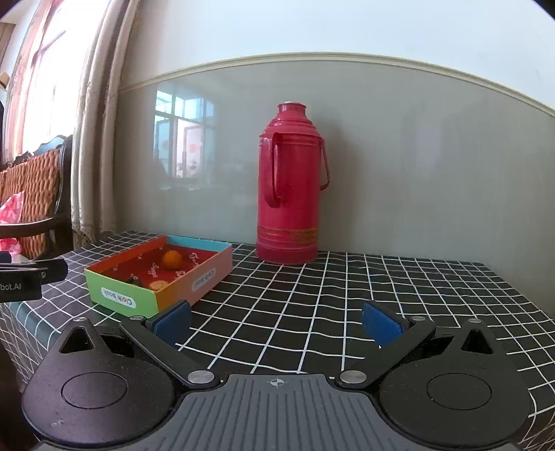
Q1. camera to the spot at 372,152 longer than camera to the spot at 192,299? Answer yes or no.
A1. Yes

Q2. Is the spot at 388,102 out past 1400mm from the camera? Answer yes or no.
A2. No

Q3. distance from camera to the spot at 220,49 (mm)?
A3. About 661mm

Q4. How far is the spot at 77,221 from me, looking through this camera (mm)?
A4. About 717mm

Q5. Say the depth of the spot at 360,57. Give it in mm.
A5. About 562mm

